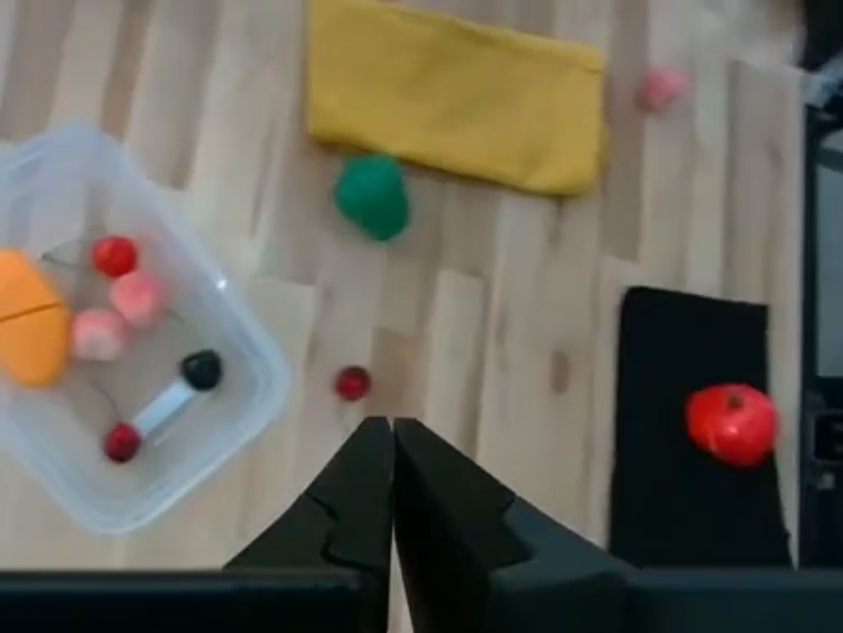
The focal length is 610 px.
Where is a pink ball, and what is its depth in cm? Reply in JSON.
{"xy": [139, 292], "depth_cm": 34.1}
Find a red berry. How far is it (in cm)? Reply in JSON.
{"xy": [113, 250], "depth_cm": 34.7}
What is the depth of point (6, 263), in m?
0.315
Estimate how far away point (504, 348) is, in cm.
44.5
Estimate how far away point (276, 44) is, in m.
0.414
